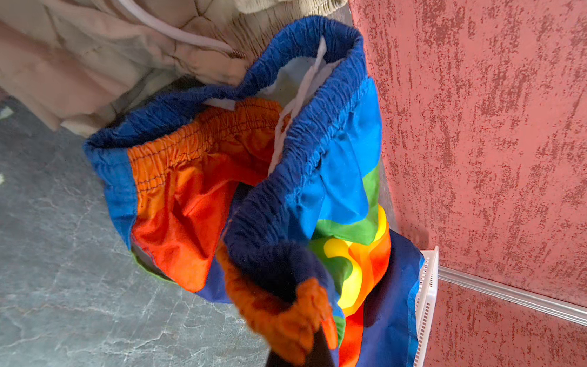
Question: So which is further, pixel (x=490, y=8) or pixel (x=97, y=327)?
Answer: Pixel (x=490, y=8), it's more distant.

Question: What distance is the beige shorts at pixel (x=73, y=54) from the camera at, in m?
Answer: Roughly 0.121 m from the viewpoint.

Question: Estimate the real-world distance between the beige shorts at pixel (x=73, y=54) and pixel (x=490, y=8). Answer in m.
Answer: Looks like 0.426 m.

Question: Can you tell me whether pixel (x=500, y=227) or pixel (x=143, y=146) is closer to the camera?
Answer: Pixel (x=143, y=146), I think.

